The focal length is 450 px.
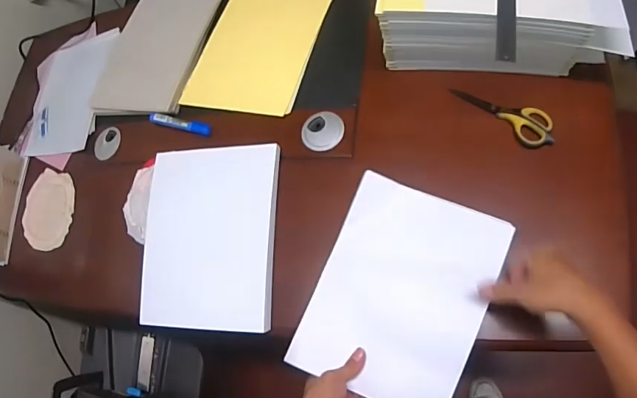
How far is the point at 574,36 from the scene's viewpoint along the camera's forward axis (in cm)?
50.8

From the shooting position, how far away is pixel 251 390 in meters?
1.01

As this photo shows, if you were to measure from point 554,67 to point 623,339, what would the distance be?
0.44m

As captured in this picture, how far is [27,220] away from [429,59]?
84.4 centimetres

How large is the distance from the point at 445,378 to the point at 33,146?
3.144 feet

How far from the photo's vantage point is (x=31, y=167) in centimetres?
86.9

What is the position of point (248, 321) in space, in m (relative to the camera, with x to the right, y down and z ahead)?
(-0.100, 0.168, 0.608)

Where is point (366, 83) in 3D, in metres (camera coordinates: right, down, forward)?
(0.074, -0.187, 0.714)

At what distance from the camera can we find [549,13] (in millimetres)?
505

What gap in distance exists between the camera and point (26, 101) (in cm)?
91.9

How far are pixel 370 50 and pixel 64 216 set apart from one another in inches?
25.79

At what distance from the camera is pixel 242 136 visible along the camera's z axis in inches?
29.15

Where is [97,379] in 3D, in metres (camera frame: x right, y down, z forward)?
(-0.602, 0.457, 1.028)

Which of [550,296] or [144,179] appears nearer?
[550,296]

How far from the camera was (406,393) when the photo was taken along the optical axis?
509 mm

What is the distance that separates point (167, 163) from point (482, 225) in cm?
49.4

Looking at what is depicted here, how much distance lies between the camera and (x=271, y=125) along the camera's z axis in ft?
2.39

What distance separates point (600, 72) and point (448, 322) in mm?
489

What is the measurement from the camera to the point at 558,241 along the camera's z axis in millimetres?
554
